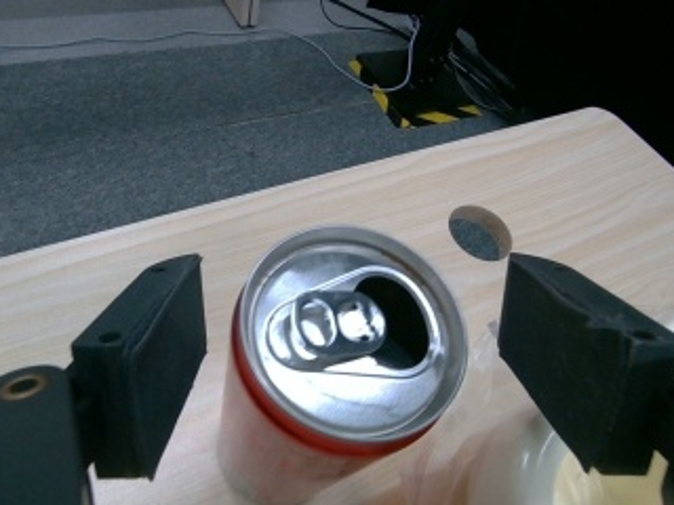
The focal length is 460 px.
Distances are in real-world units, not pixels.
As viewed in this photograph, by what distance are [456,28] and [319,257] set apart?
143.5cm

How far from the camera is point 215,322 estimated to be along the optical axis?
25.0cm

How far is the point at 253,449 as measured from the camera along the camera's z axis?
13.0 cm

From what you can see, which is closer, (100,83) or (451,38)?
(100,83)

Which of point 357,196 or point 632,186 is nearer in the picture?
point 357,196

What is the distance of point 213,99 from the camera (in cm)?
126.3

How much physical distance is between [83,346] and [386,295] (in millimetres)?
70

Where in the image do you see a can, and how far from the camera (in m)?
(344,369), 0.101 m

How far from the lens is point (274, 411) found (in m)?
0.10

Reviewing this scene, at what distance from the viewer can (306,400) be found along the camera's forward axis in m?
0.10

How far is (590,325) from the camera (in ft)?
0.24

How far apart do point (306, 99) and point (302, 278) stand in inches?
52.23

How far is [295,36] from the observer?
151.5 cm

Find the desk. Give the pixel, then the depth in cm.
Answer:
(611,190), 39.8 cm

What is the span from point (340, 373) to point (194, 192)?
104.6 cm

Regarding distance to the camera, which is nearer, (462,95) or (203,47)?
(203,47)

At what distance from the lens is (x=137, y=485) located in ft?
0.66

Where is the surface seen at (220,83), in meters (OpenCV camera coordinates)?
(-0.340, -0.491, 1.309)

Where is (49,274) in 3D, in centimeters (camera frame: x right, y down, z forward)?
(-15.7, 1.2, 24.2)
